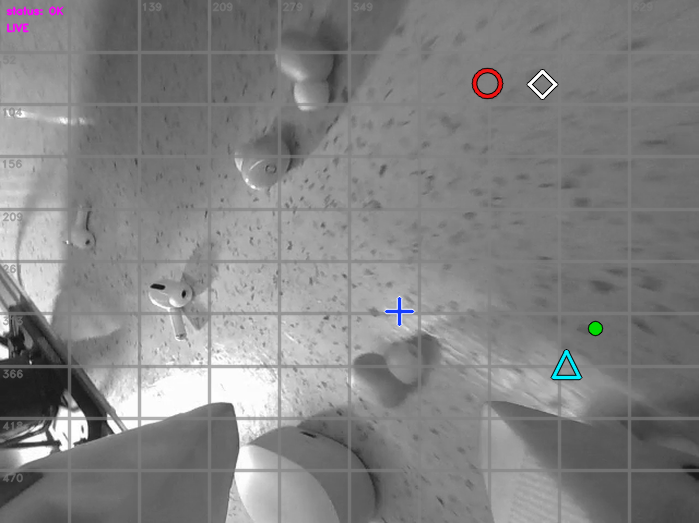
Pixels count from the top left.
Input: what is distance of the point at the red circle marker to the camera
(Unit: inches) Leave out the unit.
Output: 4.5
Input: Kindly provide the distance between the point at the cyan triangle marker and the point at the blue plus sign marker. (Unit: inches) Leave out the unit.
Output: 2.1
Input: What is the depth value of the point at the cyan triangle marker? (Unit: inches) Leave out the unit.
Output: 4.4
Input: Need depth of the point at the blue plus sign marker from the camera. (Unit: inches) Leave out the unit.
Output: 5.6
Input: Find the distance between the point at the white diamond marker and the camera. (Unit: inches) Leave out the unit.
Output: 4.2
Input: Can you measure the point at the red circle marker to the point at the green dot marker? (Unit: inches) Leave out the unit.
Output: 2.7
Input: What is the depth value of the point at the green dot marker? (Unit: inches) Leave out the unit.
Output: 4.2
